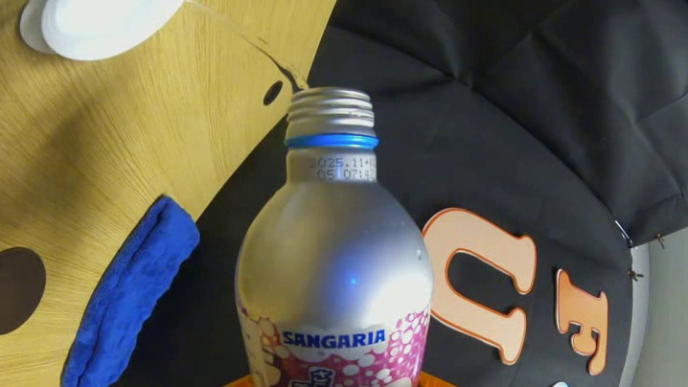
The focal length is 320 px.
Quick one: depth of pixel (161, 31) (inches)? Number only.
7.2

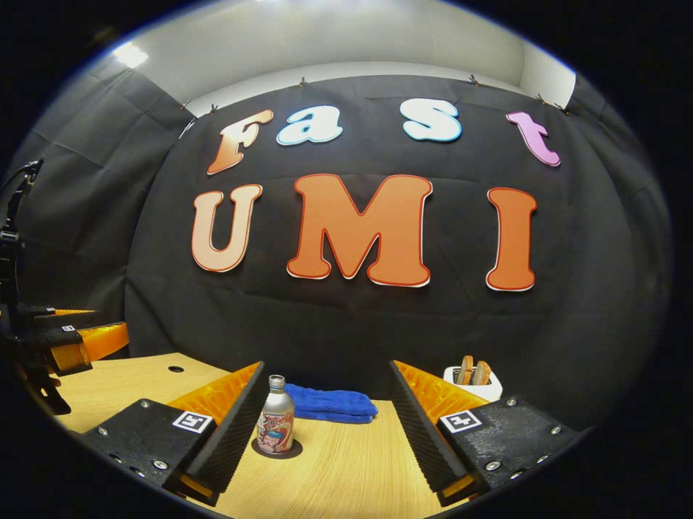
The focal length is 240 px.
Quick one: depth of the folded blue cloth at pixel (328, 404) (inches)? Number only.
16.8

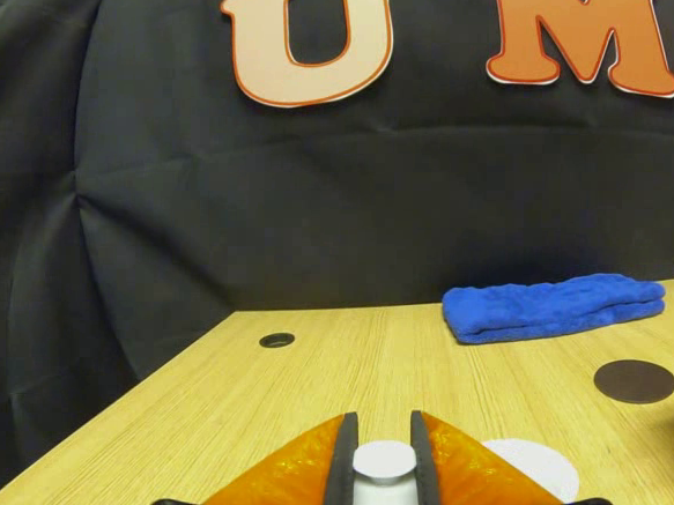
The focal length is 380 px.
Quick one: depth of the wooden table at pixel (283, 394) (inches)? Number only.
14.7

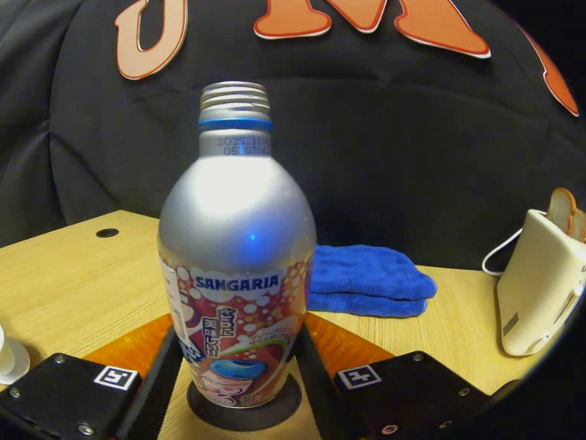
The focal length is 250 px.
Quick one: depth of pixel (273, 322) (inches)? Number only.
3.2

